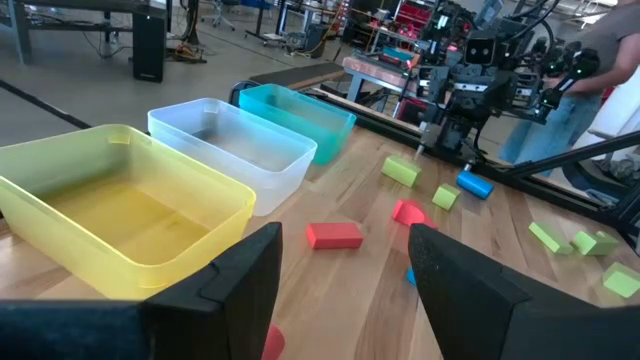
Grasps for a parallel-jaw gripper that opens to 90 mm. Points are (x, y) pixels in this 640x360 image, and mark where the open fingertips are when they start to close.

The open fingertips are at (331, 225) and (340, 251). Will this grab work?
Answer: Yes

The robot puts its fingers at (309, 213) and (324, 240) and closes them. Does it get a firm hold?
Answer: No

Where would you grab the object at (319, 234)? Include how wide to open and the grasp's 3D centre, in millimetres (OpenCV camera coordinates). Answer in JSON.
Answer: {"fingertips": [[329, 218], [346, 260]], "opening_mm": 70, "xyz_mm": [17, 63, 370]}

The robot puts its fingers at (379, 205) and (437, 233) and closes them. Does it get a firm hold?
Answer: Yes

